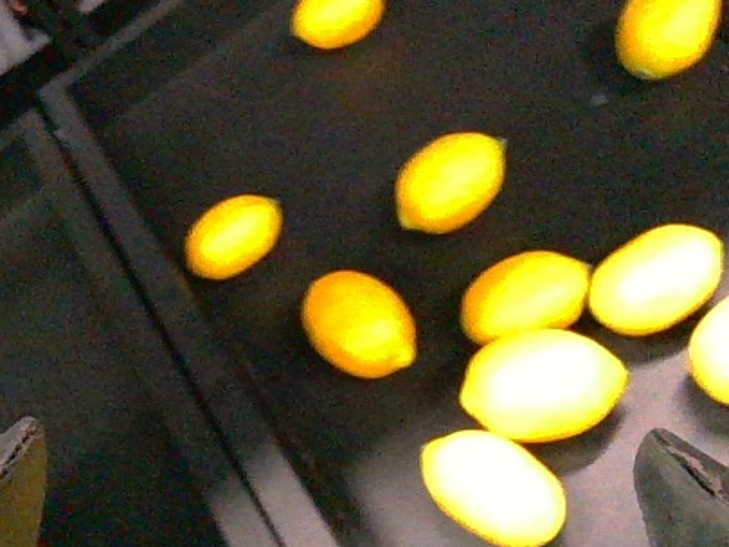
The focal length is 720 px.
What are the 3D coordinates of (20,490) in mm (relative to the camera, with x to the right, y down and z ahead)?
(-43, 27, 84)

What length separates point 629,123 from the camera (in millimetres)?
568

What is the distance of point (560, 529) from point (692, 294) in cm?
15.8

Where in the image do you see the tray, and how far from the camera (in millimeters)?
(245, 65), 748 millimeters

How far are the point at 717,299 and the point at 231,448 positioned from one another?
31.9 cm

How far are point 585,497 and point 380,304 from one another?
170 millimetres

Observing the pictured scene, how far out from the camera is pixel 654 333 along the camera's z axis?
468 mm

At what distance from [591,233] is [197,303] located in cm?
28.9

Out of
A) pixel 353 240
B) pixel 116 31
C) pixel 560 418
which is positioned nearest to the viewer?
pixel 560 418

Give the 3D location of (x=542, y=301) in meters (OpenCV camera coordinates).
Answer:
(0.110, 0.018, 0.465)

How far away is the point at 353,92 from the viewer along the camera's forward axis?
677 millimetres

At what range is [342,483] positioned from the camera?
46.6 centimetres

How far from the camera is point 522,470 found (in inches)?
16.02

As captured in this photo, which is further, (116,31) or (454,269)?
(116,31)

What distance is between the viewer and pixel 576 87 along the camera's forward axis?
603mm

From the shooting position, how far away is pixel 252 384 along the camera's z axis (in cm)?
50.8

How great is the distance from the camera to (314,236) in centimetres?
59.1
